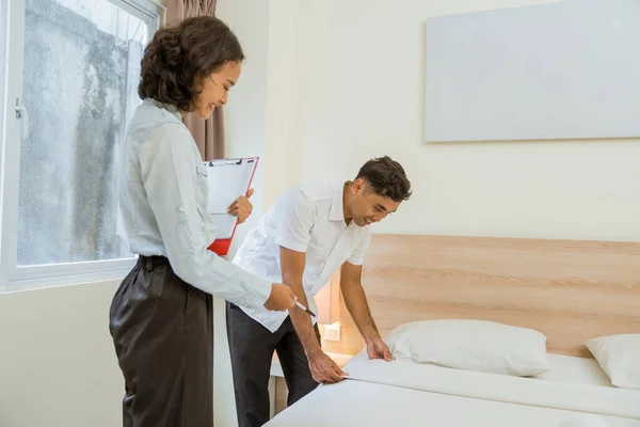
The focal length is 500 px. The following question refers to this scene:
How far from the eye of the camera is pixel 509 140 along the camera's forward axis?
93.2 inches

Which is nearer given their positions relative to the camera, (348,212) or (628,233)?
(348,212)

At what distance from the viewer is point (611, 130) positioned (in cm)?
219

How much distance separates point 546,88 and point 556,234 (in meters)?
0.67

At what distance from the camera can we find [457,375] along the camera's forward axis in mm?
1728

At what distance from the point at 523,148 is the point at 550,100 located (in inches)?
9.5

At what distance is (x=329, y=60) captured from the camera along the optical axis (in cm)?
273

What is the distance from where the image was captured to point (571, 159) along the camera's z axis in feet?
7.48

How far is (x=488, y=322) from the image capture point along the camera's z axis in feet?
6.89

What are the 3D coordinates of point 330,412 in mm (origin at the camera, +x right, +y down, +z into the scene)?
(27, 528, 1333)

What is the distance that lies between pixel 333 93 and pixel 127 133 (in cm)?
182

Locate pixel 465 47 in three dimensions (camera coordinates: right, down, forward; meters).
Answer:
(0.70, -0.80, 2.43)

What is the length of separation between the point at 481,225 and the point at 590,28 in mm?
1000

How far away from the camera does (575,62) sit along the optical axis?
2.27 meters

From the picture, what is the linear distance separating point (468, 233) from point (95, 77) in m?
1.78

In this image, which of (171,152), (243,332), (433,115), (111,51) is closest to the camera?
(171,152)

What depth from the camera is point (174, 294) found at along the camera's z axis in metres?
1.00

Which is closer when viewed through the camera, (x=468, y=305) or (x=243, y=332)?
(x=243, y=332)

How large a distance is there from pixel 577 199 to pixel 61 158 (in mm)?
2150

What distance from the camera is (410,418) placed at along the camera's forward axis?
4.36ft

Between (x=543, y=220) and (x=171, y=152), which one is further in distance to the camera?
(x=543, y=220)

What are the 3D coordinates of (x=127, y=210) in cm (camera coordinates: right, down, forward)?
(-39, -1, 102)

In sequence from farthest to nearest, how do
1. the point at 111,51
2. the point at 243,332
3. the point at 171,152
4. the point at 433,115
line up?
the point at 433,115, the point at 111,51, the point at 243,332, the point at 171,152
